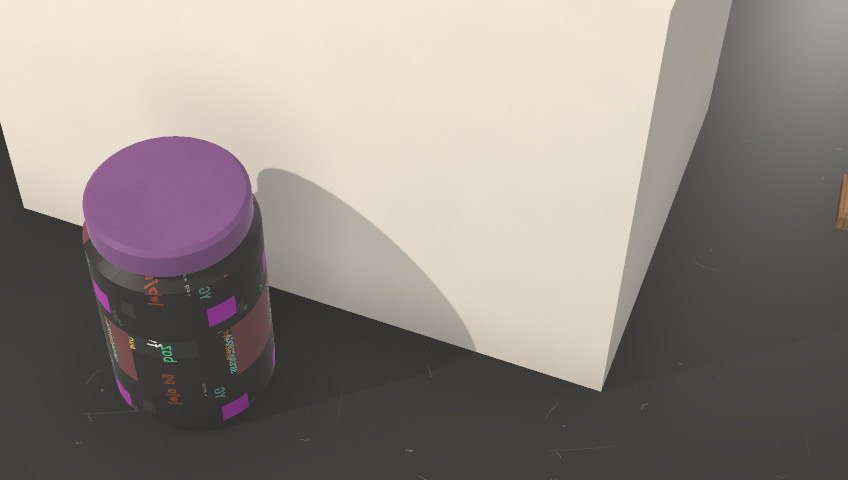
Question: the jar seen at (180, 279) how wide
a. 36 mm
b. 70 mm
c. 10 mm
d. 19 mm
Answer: b

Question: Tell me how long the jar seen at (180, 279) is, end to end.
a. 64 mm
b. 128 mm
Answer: b

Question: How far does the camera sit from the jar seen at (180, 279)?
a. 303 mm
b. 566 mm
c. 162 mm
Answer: b

